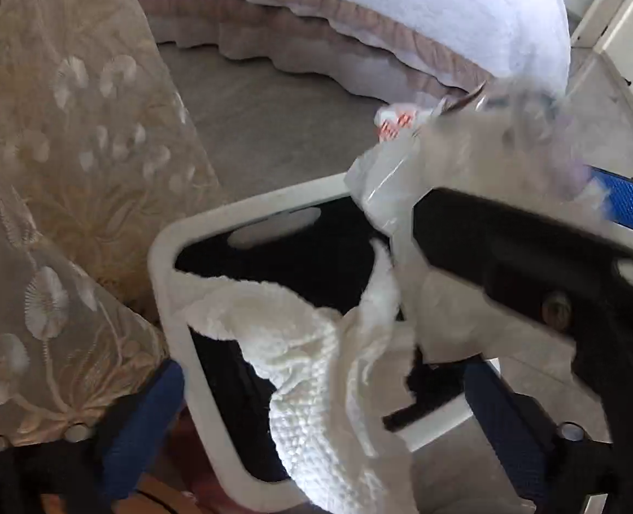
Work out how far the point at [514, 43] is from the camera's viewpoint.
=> 0.395 metres
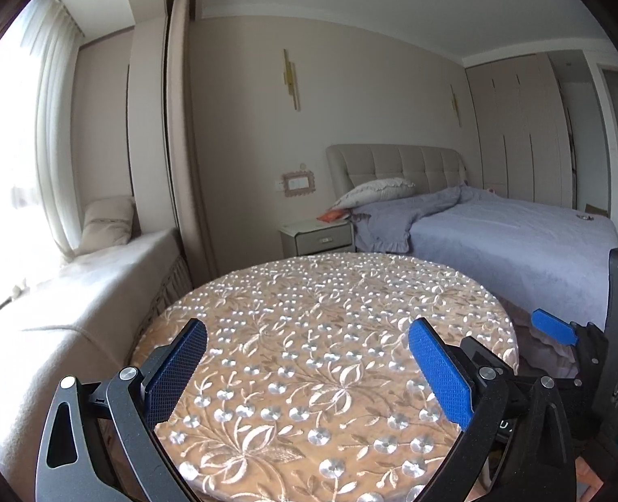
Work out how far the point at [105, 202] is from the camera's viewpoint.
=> 1.122 metres
